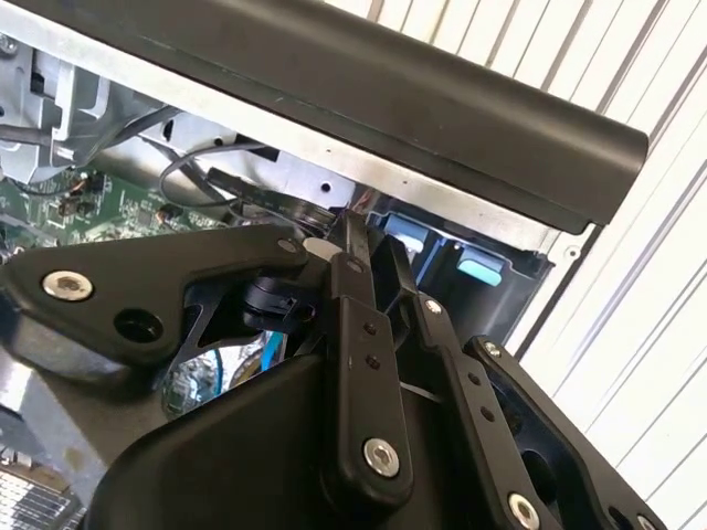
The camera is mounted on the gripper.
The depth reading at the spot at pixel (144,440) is 60 mm.
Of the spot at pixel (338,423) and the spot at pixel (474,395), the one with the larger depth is the spot at pixel (474,395).
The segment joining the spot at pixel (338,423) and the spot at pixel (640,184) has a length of 300 mm.
